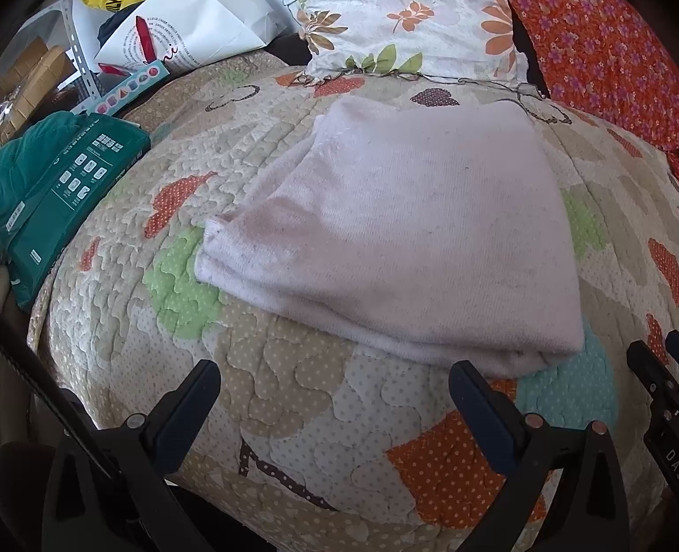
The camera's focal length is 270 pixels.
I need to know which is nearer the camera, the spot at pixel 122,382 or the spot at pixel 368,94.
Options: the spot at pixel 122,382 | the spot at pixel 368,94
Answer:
the spot at pixel 122,382
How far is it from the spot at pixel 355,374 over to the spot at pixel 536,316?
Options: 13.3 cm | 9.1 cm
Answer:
9.1 cm
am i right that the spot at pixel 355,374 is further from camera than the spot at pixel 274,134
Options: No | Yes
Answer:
No
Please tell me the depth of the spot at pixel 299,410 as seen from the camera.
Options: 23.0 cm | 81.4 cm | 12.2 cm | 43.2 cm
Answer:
12.2 cm
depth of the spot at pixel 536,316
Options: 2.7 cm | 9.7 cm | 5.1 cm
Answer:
9.7 cm
